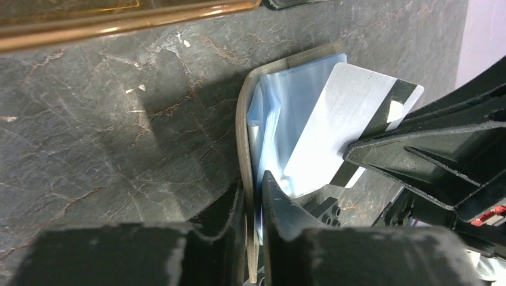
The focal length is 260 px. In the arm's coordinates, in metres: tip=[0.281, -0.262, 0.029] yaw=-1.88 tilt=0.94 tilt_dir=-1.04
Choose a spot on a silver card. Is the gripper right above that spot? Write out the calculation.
Silver card: at (336, 119)
Spot straight below the gripper: (230, 167)
Gap right in the picture: about 0.047 m
Gap up in the picture: about 0.031 m
Picture right, in the arm's axes = (cos(yaw), sin(yaw)) = (cos(-1.88), sin(-1.88)) = (-0.304, -0.953)
Picture up, in the arm's axes = (-sin(yaw), cos(yaw)) = (0.953, -0.304)
Move = gap right * picture right + gap up * picture up = 0.047 * (-0.304, -0.953) + 0.031 * (0.953, -0.304) = (0.015, -0.054) m
New position = tip + move = (0.281, -0.262) + (0.015, -0.054) = (0.296, -0.316) m
Length of the move = sqrt(0.015^2 + (-0.054)^2) = 0.056 m
Lined up (within 0.02 m)? 0.056 >= 0.02, so no
